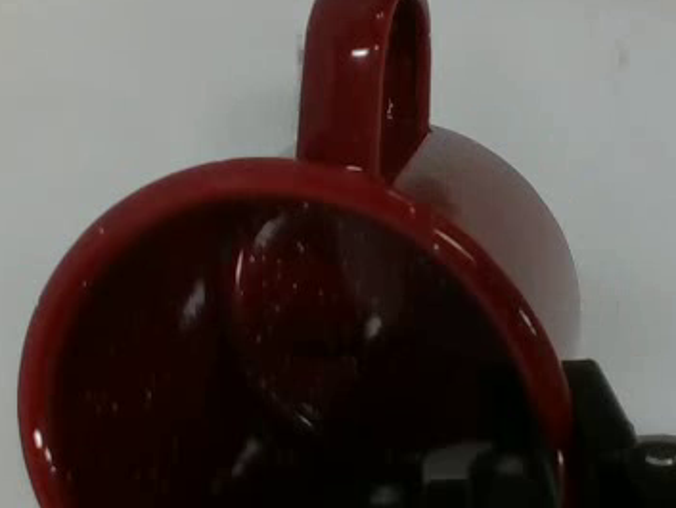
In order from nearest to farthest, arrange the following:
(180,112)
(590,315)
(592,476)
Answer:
(592,476) → (590,315) → (180,112)

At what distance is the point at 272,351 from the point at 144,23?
6.56 inches

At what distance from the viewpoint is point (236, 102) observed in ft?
1.192

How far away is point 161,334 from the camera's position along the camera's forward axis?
8.88 inches

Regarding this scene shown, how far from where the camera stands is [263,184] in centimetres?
17.3

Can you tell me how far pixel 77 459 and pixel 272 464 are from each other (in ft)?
0.164

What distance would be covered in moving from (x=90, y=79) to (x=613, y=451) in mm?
263

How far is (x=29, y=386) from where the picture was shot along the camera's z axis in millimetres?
192

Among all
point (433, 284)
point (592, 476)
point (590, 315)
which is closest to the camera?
point (592, 476)

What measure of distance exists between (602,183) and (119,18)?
0.163m

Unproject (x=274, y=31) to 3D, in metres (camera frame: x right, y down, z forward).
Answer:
(-0.019, -0.069, 0.362)

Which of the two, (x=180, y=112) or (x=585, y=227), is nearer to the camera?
(x=585, y=227)

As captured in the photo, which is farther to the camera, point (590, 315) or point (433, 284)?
point (590, 315)

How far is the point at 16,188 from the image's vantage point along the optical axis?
0.384 m

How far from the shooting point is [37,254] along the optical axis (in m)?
0.380

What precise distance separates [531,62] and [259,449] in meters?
0.155

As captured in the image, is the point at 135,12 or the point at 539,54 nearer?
the point at 539,54

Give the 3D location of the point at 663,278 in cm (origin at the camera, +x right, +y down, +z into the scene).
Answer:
(9.1, 0.7, 32.4)

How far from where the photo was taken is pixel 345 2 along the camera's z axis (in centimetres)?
18.8

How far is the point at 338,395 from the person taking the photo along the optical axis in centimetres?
24.7

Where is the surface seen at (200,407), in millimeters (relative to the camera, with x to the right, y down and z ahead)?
(-28, 31, 236)

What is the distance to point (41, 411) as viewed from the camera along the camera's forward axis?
19.4 cm

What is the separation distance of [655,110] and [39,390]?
0.204 m
